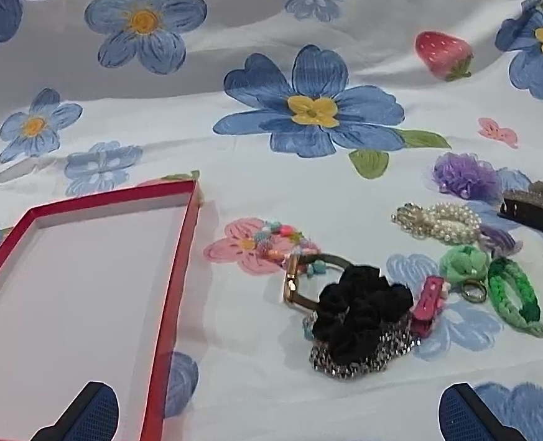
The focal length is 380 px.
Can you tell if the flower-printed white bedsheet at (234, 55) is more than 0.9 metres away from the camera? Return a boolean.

False

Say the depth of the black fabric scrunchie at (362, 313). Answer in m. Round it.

About 0.23 metres.

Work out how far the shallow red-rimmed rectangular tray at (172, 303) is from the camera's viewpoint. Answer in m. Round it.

Roughly 0.26 metres.

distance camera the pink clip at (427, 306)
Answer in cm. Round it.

That's 25 centimetres.

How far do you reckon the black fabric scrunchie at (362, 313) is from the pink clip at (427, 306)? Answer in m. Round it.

Best guess: 0.06 metres.

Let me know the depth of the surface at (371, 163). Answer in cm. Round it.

The depth is 44 centimetres.

